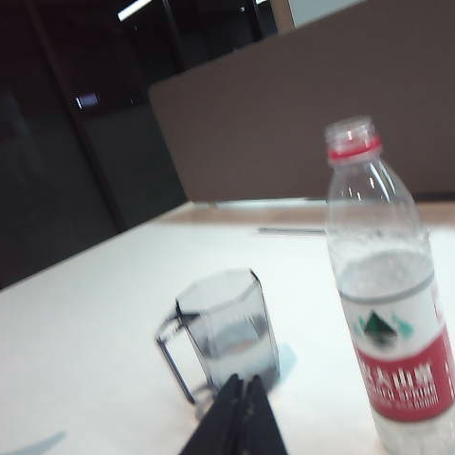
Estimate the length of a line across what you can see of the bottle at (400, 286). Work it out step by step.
True size ≈ 5.8 cm
Opposite edges: (341, 299), (435, 279)
Size in the image = √((435 − 341)² + (299 − 279)²) = 96 px
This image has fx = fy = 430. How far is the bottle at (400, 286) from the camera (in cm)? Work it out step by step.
Distance = focal length × true size ÷ size in the image = 430 × 5.8 ÷ 96 = 26.0 cm
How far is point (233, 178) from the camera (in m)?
1.06
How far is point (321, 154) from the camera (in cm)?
84.8
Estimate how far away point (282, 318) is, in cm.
52.8
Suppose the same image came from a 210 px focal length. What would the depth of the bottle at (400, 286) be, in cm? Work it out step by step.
Distance = focal length × true size ÷ size in the image = 210 × 5.8 ÷ 96 = 12.7 cm
